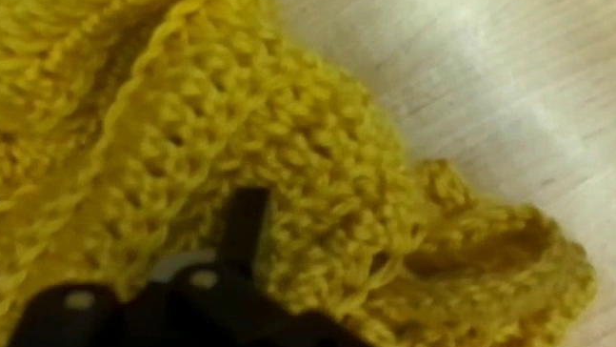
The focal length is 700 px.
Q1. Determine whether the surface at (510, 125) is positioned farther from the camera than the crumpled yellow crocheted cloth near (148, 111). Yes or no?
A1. Yes.

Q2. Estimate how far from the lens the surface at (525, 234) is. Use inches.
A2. Approx. 6.8 inches.

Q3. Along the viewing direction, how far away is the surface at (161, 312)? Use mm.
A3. Approx. 116 millimeters.

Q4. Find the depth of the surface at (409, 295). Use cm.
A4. Approx. 16.1 centimeters.

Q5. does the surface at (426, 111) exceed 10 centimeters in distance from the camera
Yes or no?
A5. Yes.

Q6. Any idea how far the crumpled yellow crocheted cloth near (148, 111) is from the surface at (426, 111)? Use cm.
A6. Approx. 9.2 centimeters.

